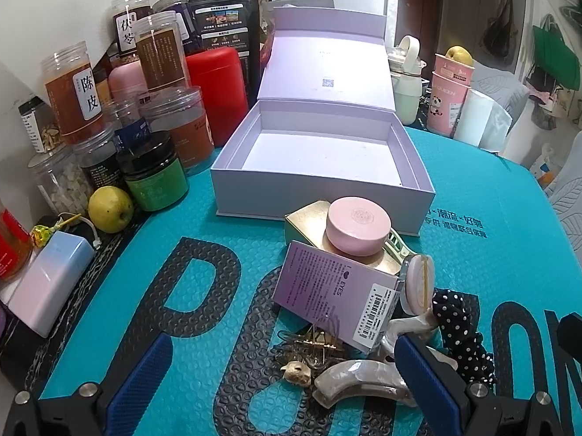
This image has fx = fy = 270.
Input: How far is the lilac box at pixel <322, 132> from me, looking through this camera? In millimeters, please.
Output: 412 mm
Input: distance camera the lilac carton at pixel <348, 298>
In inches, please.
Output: 6.5 in
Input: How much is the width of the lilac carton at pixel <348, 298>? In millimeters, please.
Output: 49 mm
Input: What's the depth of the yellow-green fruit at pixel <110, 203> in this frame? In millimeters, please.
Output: 253 mm
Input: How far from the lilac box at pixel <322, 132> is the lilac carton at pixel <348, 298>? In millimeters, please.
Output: 338 mm
